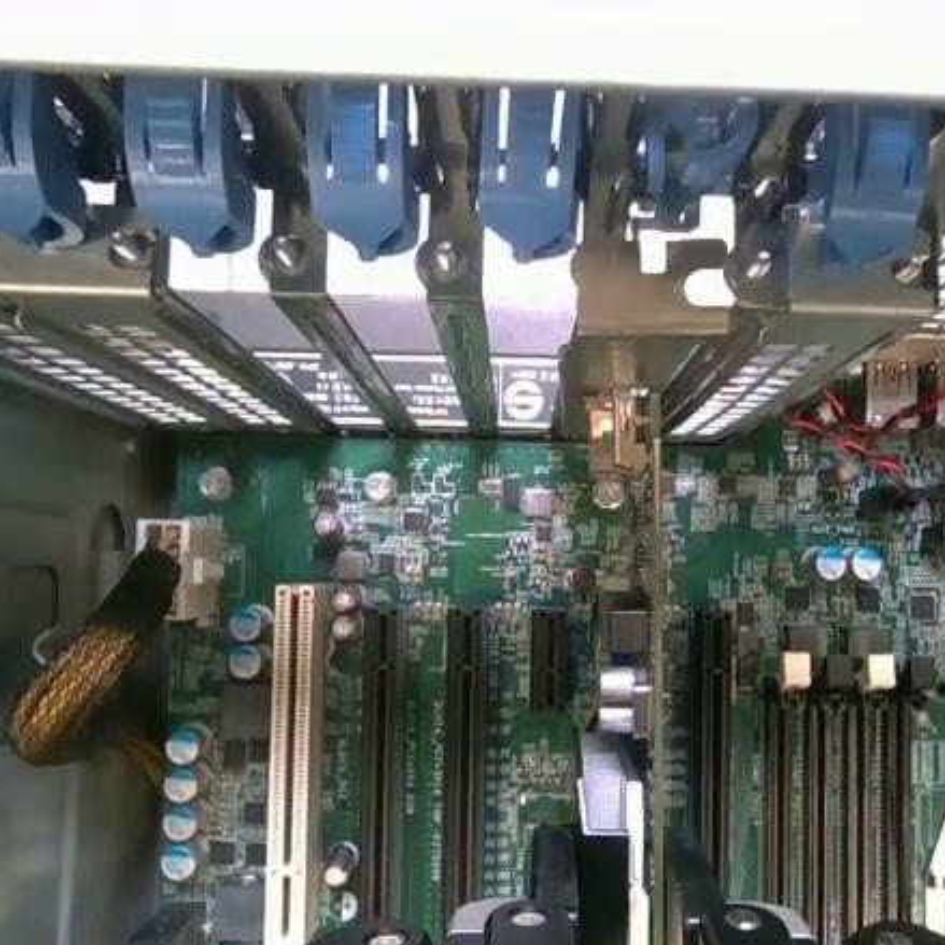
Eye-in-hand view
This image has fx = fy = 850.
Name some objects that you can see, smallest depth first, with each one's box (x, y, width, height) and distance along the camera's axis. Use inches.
blue plastic latch: [478, 88, 105, 175]; 3.7 in
blue plastic latch: [123, 75, 133, 181]; 3.7 in
blue plastic latch: [304, 84, 114, 176]; 3.7 in
blue plastic latch: [809, 105, 123, 164]; 3.8 in
blue plastic latch: [641, 99, 119, 129]; 3.9 in
blue silver capacitor: [161, 762, 50, 43]; 8.0 in
blue silver capacitor: [164, 721, 47, 45]; 8.0 in
blue silver capacitor: [228, 644, 43, 38]; 8.2 in
blue silver capacitor: [228, 603, 45, 41]; 8.2 in
black memory slot: [359, 609, 48, 310]; 8.3 in
black memory slot: [443, 609, 46, 304]; 8.3 in
black memory slot: [691, 611, 43, 276]; 8.4 in
blue silver capacitor: [803, 545, 45, 38]; 8.4 in
blue silver capacitor: [846, 547, 39, 39]; 8.4 in
black memory slot: [527, 607, 43, 103]; 8.4 in

